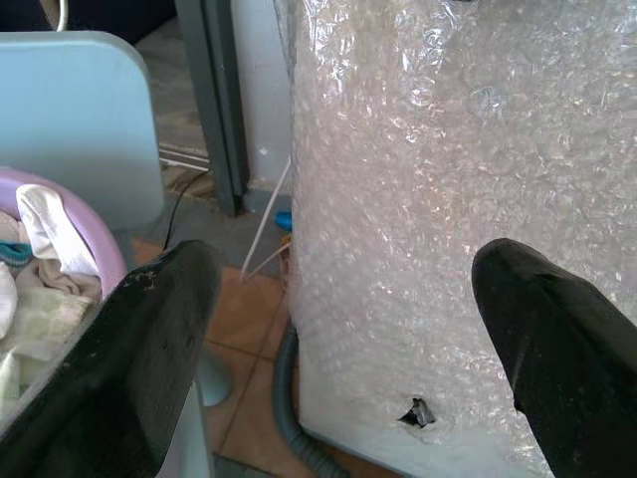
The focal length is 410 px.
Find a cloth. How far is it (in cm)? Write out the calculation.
Position in the image: (54, 236)
Endpoints: (25, 185), (73, 273)
Apparent size = sqrt((73 - 25)**2 + (273 - 185)**2) = 100 px
Real size ~ 6.6 cm
Depth = focal length * real size / apparent size = 410 * 6.6 / 100 = 27.1 cm
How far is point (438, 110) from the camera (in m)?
0.145
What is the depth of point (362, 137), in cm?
17.0
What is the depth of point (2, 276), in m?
0.252
